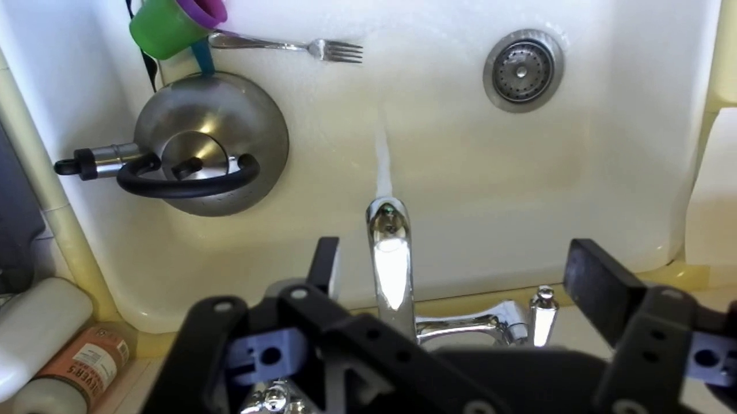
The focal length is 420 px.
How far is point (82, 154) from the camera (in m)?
0.469
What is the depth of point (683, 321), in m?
0.101
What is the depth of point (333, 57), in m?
0.576
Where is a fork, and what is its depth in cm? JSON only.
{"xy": [331, 50], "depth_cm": 57.1}
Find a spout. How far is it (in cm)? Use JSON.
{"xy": [387, 219], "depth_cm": 26.7}
